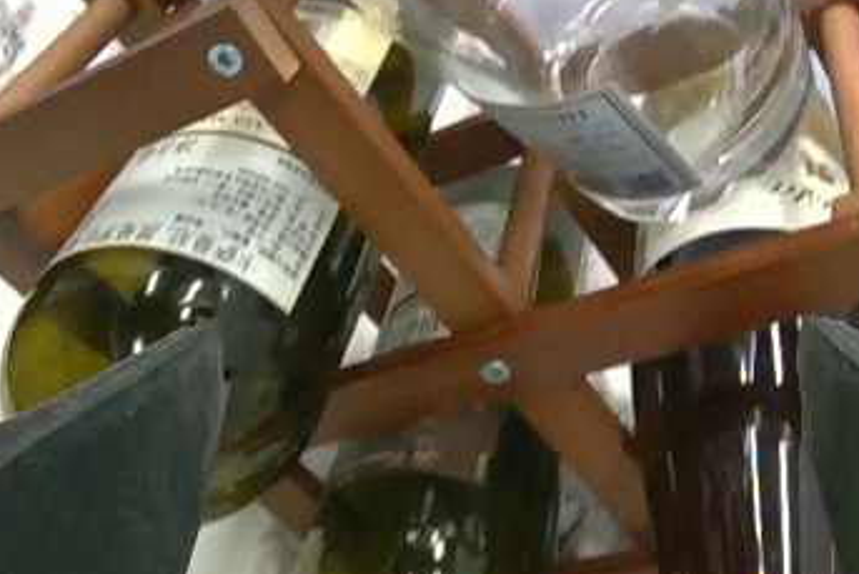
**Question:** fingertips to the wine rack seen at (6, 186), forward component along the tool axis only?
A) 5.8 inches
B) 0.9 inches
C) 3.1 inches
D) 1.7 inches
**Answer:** C

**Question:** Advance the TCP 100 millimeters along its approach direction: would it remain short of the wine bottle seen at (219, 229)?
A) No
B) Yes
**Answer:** A

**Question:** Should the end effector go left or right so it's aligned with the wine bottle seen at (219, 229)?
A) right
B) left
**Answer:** B

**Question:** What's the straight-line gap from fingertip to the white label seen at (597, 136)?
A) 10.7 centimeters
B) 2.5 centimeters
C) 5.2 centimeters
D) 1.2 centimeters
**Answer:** A

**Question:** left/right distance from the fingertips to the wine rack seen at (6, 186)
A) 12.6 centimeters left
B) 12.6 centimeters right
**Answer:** A

